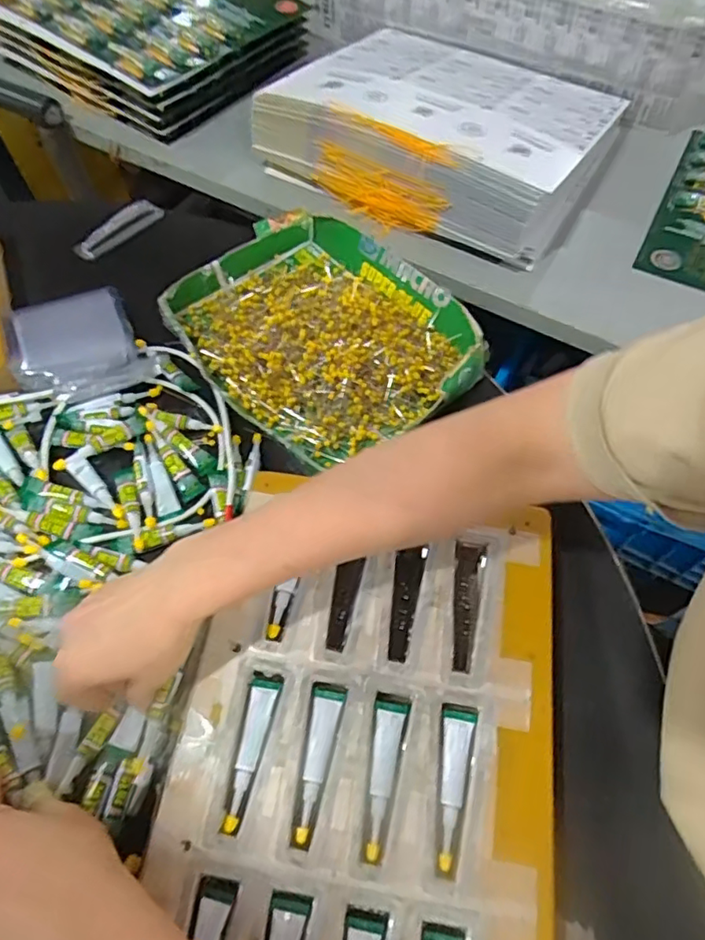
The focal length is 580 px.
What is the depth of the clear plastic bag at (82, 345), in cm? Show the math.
Edges: (9, 366), (134, 334)
True size ≈ 11.9 cm
Size in the image = √((134 − 9)² + (366 − 334)²) = 129 px
Depth = focal length × true size ÷ size in the image = 580 × 11.9 ÷ 129 = 53.5 cm
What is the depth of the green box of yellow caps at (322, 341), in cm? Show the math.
Edges: (255, 224), (407, 430)
True size ≈ 23.9 cm
Size in the image = √((407 − 255)² + (430 − 224)²) = 256 px
Depth = focal length × true size ÷ size in the image = 580 × 23.9 ÷ 256 = 54.1 cm
